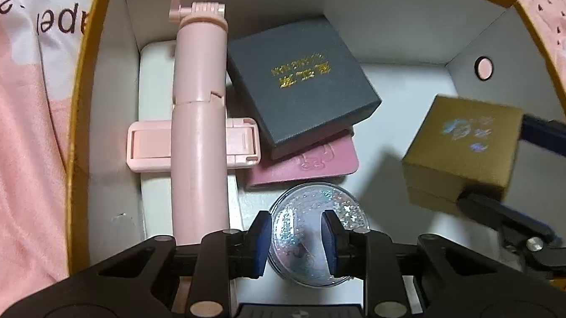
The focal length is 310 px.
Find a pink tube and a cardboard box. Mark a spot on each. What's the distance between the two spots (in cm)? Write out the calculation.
Pink tube: pixel (198, 87), depth ≈ 14.2 cm
Cardboard box: pixel (303, 87), depth ≈ 17.8 cm
Gap across the image ≈ 5.0 cm
Depth gap = 17.8 - 14.2 = 3.6 cm
Total distance = √(gap across the image² + depth gap²) = √(5.0² + 3.6²) = 6.2 cm
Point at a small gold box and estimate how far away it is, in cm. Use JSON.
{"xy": [465, 144], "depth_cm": 14.3}
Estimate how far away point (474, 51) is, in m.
0.25
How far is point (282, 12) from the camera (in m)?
0.19
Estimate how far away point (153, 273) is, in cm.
7.2
